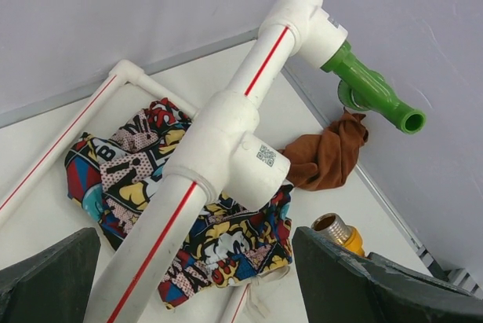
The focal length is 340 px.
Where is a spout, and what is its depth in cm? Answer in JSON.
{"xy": [366, 93], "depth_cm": 27.7}
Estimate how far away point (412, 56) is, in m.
0.639
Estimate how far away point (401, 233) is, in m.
0.732
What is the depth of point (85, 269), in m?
0.131
